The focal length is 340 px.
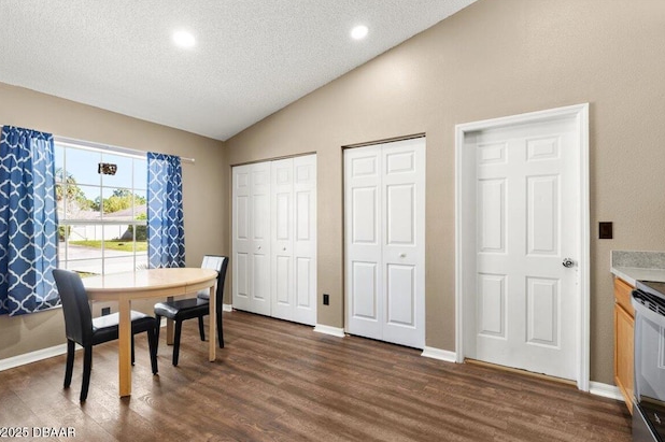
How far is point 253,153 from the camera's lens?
4.41m

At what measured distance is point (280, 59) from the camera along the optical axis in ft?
10.5

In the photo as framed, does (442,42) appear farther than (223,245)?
No

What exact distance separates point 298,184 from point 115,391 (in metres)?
2.60

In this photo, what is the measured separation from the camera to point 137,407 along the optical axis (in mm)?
2196

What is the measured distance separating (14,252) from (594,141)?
4.63m

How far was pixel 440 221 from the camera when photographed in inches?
118

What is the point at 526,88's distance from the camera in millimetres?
2635

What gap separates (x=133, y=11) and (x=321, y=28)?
1.39 meters

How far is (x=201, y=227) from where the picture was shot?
4465 millimetres

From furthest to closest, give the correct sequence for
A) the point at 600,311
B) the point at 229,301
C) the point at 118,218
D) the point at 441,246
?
1. the point at 229,301
2. the point at 118,218
3. the point at 441,246
4. the point at 600,311

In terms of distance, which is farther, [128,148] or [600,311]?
[128,148]

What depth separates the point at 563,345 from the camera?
2568 millimetres

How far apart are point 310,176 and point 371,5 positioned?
1.83m

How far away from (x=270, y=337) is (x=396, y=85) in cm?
285

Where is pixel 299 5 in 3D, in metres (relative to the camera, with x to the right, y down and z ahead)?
(-0.25, -1.64, 2.59)

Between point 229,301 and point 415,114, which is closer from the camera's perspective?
point 415,114

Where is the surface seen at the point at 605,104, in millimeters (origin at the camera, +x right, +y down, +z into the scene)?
(1918, -816, 2373)

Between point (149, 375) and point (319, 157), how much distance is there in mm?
2591

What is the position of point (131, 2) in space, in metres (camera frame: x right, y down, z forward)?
(-1.37, -1.50, 2.32)

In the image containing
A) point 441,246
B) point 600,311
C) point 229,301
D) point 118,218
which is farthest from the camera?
point 229,301

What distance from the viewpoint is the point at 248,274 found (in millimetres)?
4542

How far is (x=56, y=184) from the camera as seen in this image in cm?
321
